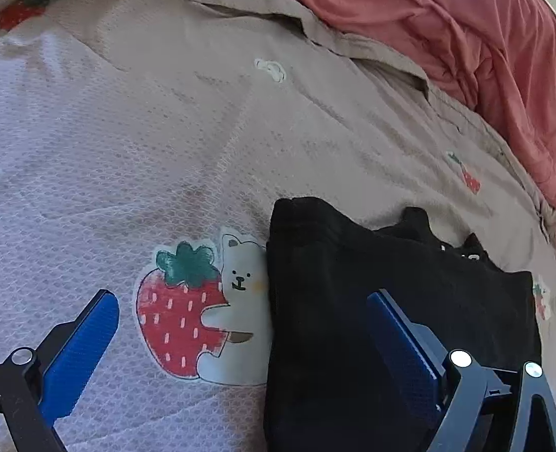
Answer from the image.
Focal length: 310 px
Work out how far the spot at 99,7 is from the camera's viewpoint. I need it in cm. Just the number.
18.2
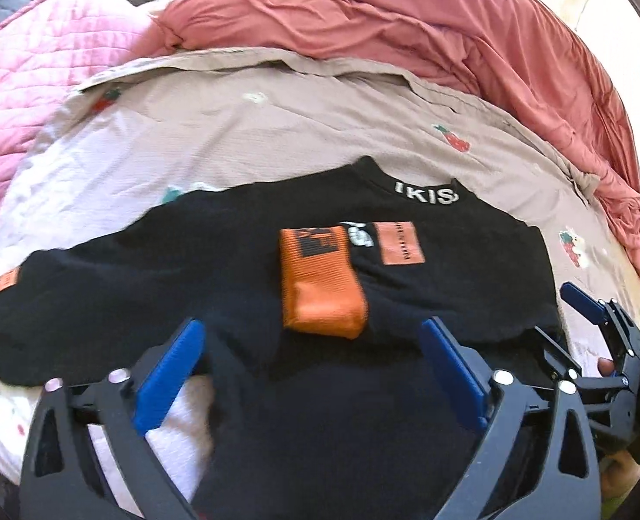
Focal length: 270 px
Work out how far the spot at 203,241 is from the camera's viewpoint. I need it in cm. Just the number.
19.6
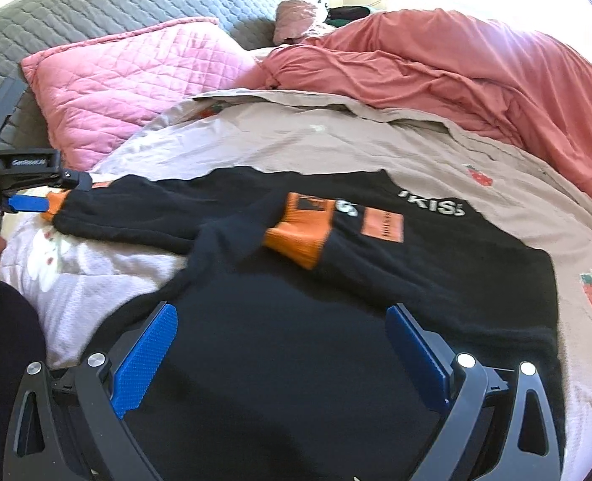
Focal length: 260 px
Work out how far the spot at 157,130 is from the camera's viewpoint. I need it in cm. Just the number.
46.4
